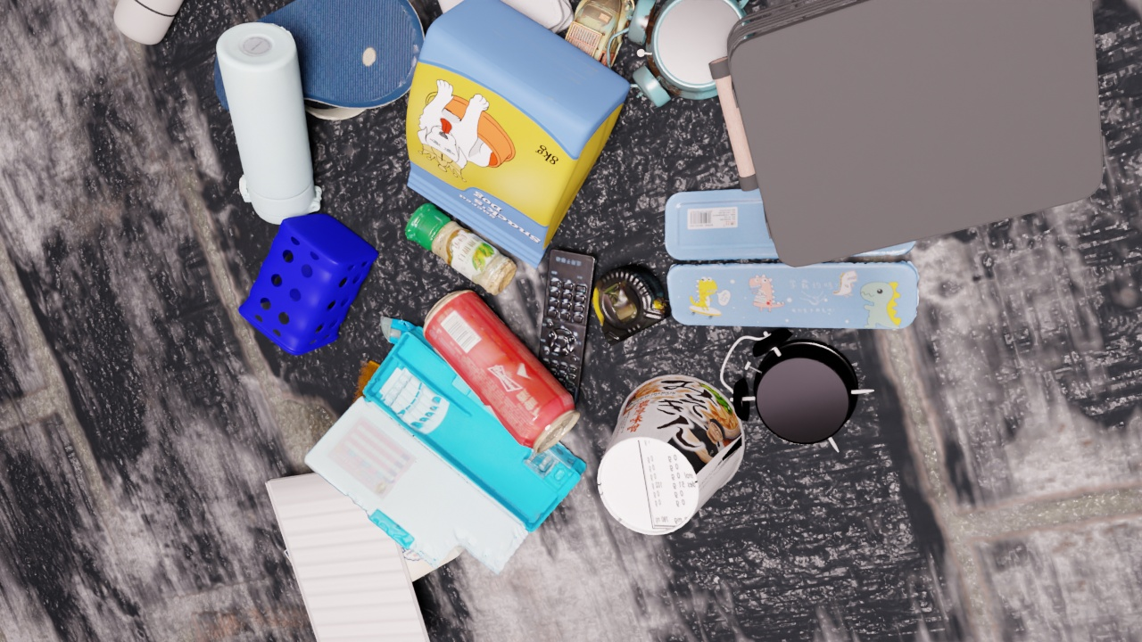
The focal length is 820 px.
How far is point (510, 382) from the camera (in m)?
0.746
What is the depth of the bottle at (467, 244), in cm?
79.5
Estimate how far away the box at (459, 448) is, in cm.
82.7
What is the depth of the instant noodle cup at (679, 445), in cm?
72.5
